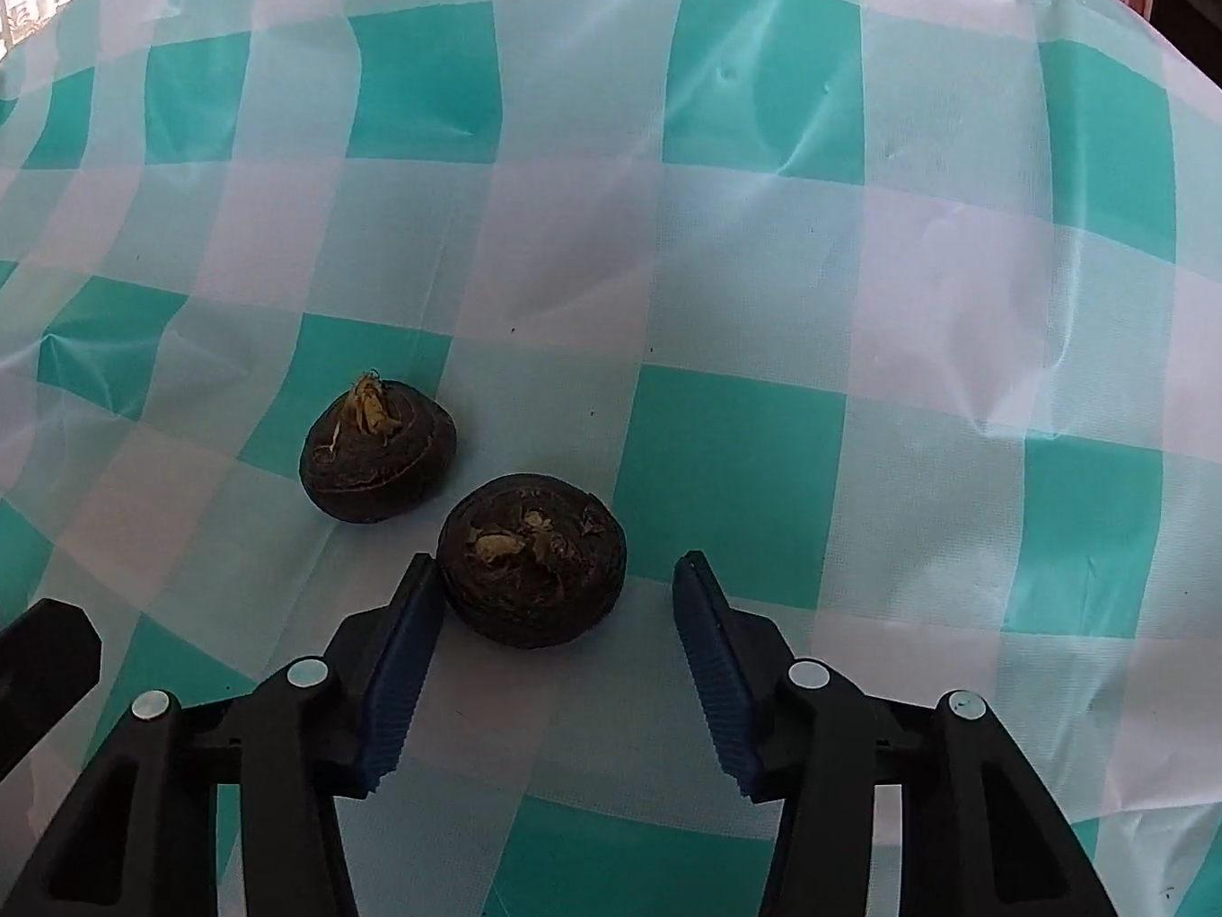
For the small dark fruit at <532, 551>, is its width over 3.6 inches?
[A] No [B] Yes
[A]
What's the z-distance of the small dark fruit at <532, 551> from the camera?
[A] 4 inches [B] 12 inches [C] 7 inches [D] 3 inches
[A]
